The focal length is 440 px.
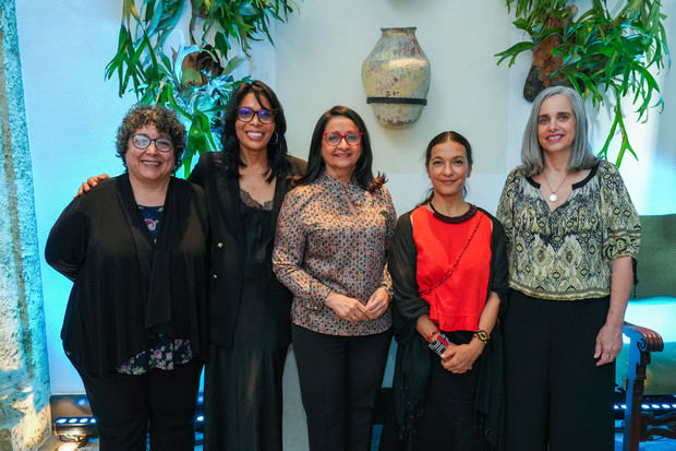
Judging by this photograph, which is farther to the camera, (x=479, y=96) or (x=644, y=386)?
(x=479, y=96)

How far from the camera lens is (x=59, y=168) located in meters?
2.42

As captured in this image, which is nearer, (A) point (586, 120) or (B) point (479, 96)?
(A) point (586, 120)

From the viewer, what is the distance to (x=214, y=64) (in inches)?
88.5

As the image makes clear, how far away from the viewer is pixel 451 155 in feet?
5.26

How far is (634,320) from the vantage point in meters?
2.56

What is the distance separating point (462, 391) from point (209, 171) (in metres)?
1.28

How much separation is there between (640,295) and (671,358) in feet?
1.52

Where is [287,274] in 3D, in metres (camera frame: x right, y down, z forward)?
(-0.18, 0.17, 1.57)

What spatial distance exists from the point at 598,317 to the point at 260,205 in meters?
1.29

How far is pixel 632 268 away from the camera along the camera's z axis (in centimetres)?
157

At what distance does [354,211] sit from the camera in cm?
164

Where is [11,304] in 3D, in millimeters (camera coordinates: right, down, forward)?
(-1644, 395, 2234)

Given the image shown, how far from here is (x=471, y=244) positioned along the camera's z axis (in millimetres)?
1624

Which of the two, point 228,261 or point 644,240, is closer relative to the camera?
point 228,261

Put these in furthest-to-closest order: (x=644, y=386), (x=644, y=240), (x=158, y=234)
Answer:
(x=644, y=240), (x=644, y=386), (x=158, y=234)

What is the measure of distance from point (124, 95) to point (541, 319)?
2291mm

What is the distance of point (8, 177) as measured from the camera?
7.26 ft

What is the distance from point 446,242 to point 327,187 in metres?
0.48

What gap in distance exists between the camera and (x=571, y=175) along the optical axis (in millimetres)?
1620

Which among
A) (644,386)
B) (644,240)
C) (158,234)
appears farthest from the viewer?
(644,240)

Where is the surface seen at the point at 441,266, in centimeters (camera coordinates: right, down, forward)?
(37, 15, 161)

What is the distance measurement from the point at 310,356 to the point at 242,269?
0.41 m
